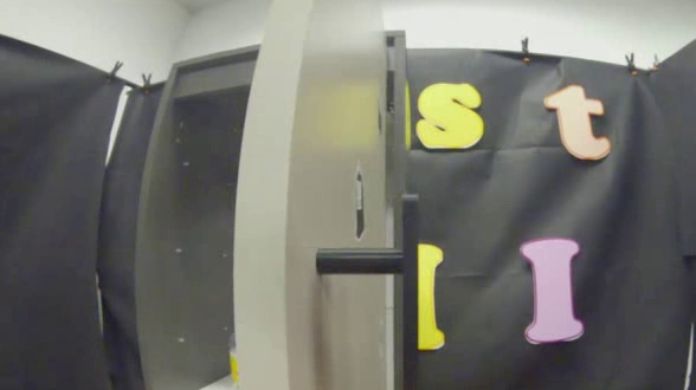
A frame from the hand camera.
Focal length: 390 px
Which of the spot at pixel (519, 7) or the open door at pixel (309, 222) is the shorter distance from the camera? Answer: the open door at pixel (309, 222)
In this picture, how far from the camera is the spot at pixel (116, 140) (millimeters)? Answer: 1152 mm
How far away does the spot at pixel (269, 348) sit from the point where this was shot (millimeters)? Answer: 114 mm
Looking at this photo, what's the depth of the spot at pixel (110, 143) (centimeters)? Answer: 113.8 cm
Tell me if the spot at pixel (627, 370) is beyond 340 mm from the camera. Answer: yes
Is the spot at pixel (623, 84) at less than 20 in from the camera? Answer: no
